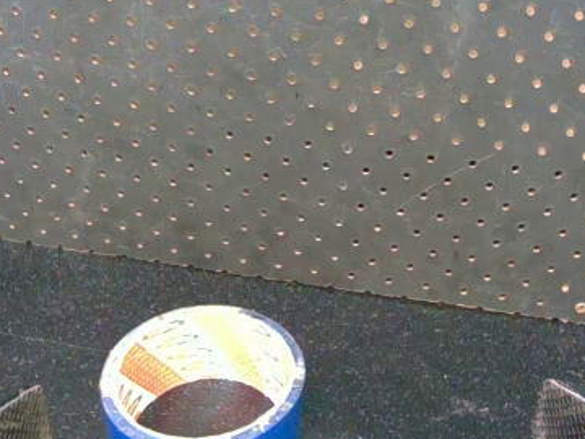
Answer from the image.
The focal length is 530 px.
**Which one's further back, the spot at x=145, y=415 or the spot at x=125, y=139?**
The spot at x=125, y=139.

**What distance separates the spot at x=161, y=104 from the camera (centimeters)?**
34.1 cm.

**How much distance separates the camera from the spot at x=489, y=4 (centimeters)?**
28.0 cm.

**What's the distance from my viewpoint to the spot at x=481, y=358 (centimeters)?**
32.1 cm.

